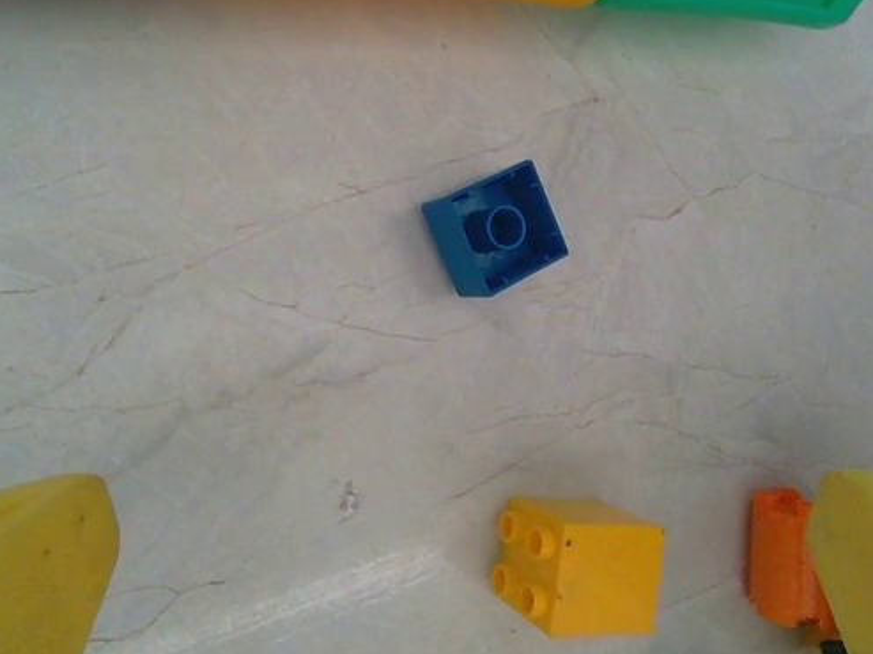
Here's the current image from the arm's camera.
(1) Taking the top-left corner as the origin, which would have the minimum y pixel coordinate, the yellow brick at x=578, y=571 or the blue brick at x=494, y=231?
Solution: The blue brick
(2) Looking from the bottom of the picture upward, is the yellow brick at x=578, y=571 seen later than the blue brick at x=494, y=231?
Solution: No
